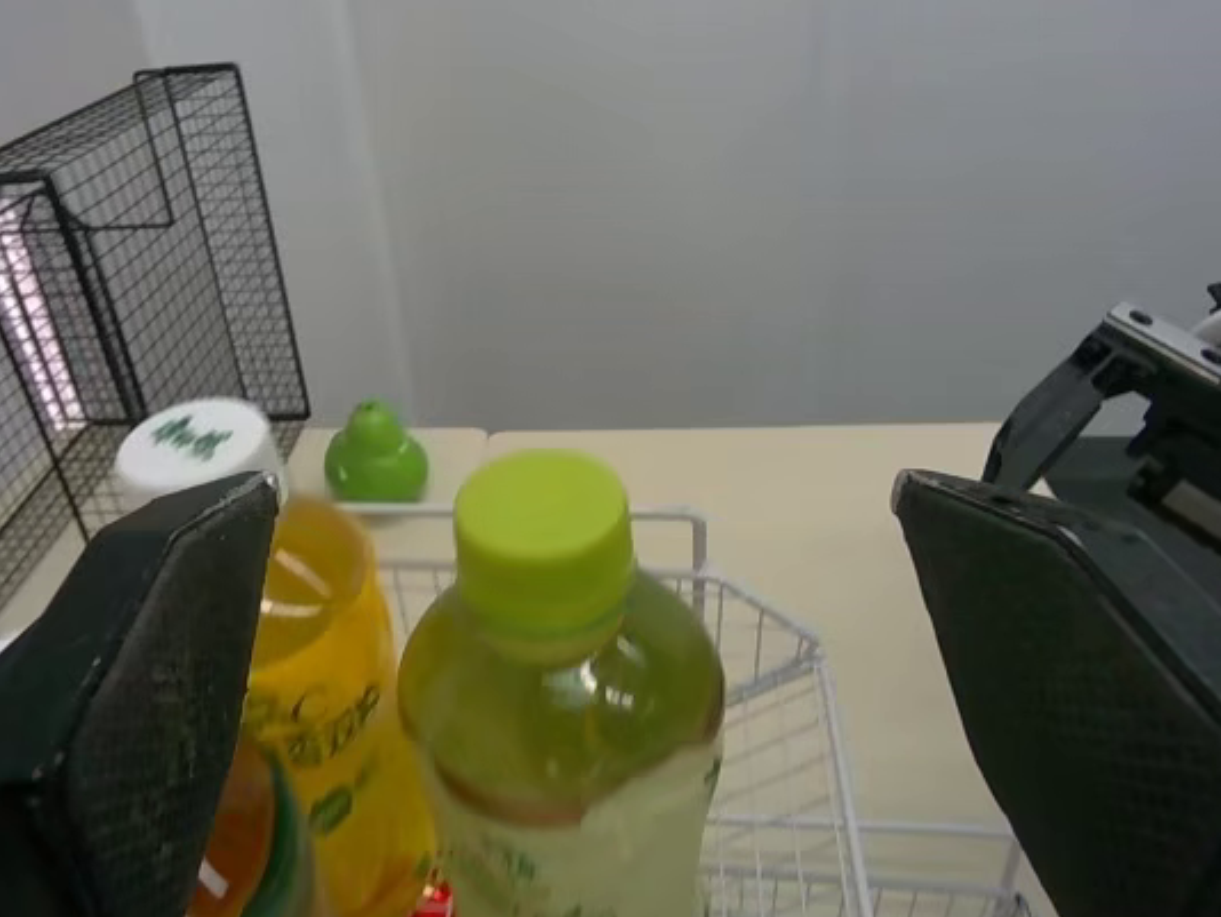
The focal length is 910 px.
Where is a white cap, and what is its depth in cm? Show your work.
Position in the image: (195, 444)
Edge pixels: (118, 457), (276, 447)
Size in the image = √((276 - 118)² + (457 - 447)²) = 158 px
Actual size ≈ 2.9 cm
Distance = focal length × actual size / size in the image = 910 × 2.9 / 158 = 16.7 cm
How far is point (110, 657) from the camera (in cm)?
6.3
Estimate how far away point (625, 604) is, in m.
0.154
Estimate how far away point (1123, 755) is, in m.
0.066
